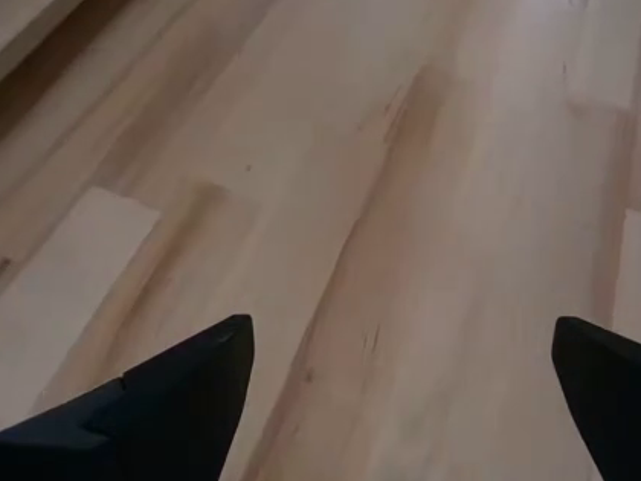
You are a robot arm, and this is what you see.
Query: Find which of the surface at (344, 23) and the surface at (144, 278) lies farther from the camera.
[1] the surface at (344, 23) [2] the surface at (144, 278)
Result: [1] the surface at (344, 23)
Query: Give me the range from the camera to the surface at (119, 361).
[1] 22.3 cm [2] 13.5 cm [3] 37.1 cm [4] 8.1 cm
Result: [1] 22.3 cm
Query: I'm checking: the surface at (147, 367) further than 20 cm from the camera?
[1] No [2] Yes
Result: [1] No
